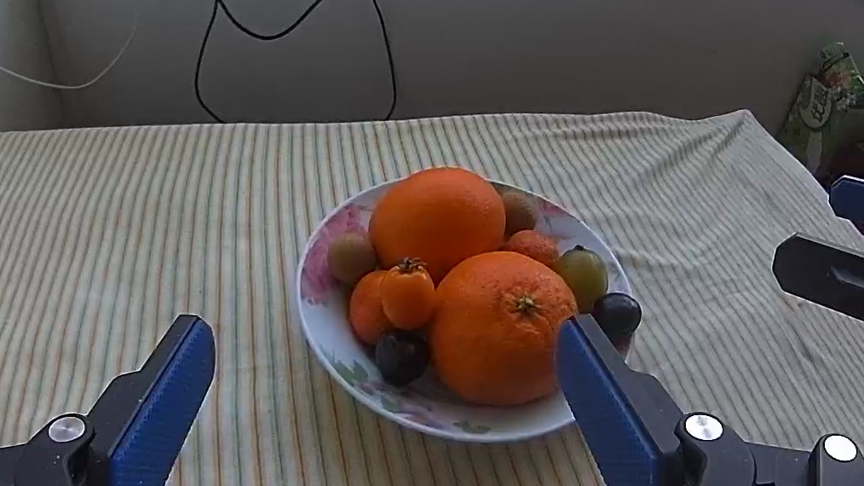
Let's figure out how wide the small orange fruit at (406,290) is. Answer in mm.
24 mm.
